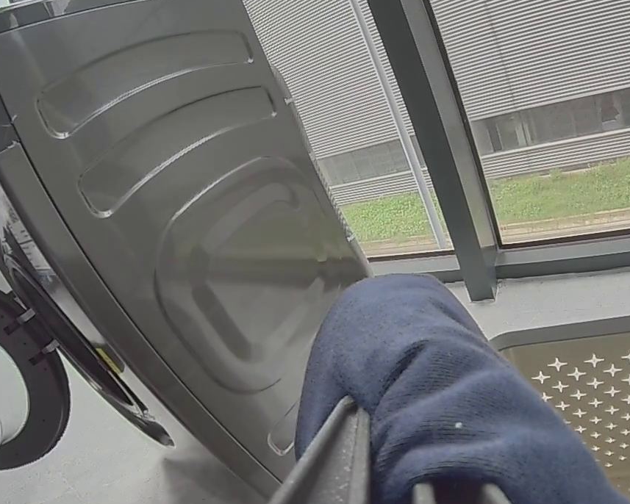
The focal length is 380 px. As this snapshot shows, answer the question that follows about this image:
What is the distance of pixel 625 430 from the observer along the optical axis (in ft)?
1.238

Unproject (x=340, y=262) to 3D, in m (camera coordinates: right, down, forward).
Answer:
(0.041, 0.018, 0.626)

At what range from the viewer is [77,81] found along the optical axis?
0.320 meters

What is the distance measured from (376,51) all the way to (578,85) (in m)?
0.471

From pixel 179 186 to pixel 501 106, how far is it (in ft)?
2.358

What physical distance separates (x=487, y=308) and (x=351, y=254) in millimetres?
445

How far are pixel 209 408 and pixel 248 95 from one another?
0.392 meters

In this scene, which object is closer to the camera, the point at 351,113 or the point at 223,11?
the point at 223,11

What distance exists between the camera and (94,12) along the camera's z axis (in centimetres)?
32.3

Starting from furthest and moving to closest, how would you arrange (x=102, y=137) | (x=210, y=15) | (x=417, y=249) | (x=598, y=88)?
1. (x=417, y=249)
2. (x=598, y=88)
3. (x=210, y=15)
4. (x=102, y=137)

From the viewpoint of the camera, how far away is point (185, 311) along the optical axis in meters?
0.410

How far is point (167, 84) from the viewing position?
0.398 m

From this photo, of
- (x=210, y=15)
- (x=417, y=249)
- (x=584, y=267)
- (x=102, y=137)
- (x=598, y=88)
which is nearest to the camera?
(x=102, y=137)

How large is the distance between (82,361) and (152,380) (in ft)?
1.396

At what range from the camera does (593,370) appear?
1.132ft

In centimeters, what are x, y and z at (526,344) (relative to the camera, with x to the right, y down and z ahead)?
(21.7, 10.4, 36.1)

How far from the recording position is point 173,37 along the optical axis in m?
0.398

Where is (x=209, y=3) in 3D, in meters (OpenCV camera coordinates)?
(-0.150, -0.318, 0.435)

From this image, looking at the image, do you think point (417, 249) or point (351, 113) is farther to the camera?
point (417, 249)

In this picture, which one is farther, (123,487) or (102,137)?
(123,487)

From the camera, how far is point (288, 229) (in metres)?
0.538

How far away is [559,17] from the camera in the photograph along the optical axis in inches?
22.93

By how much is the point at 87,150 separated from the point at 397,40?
57.3 centimetres
